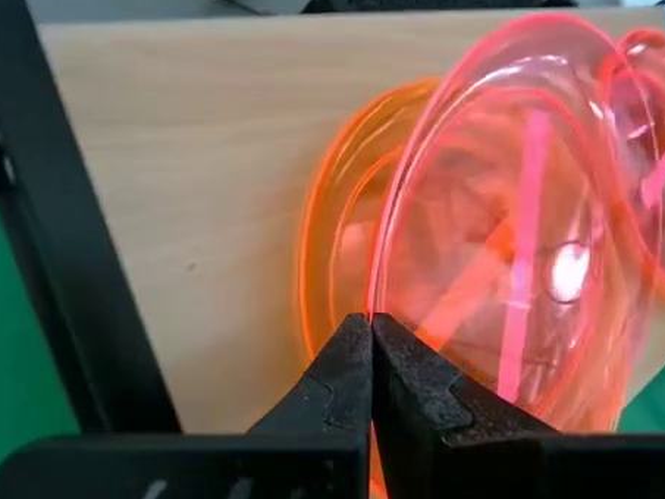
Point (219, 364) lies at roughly 4.5 in from the camera.
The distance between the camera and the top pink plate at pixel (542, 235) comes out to 7.0 in.
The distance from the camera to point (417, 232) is 5.8 in.
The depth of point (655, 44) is 9.8 in.
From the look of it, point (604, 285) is 7.8 in from the camera.
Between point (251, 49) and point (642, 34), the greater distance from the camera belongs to point (642, 34).
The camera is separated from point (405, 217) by 5.7 in.
